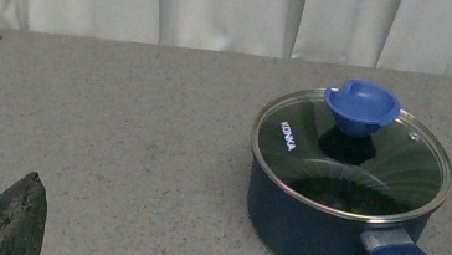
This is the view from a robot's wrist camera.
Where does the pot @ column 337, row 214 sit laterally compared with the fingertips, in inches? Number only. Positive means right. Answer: 3.4
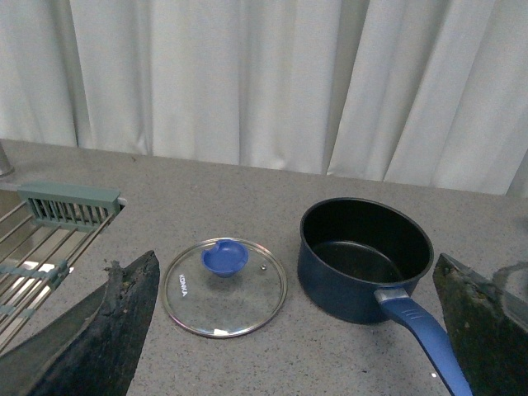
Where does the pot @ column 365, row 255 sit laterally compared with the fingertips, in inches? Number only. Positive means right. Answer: 5.9
